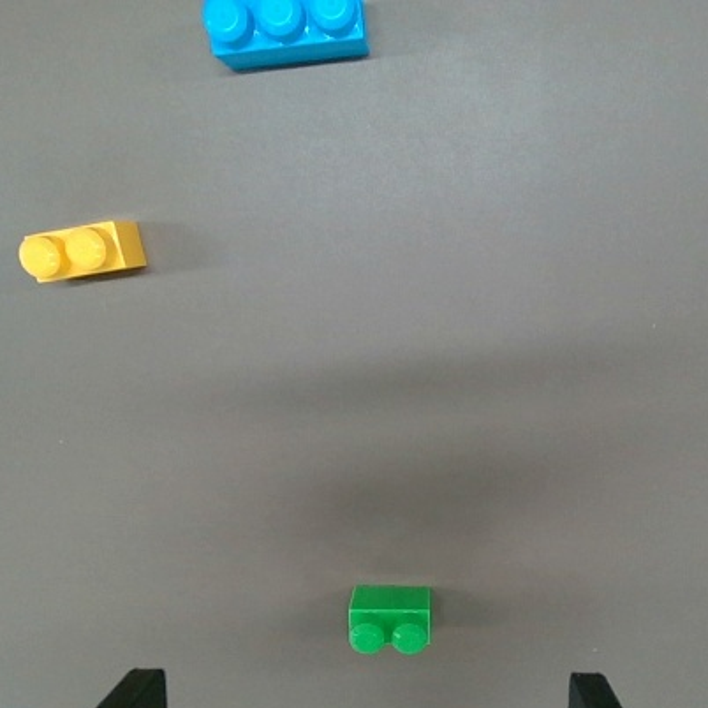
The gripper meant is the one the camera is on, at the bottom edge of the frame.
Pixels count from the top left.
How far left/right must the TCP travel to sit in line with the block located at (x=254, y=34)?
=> left 8.6 centimeters
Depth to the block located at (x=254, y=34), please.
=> around 40.8 centimeters
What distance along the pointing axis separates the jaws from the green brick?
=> around 34.4 centimeters
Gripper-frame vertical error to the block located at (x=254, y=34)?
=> up 27.8 centimeters
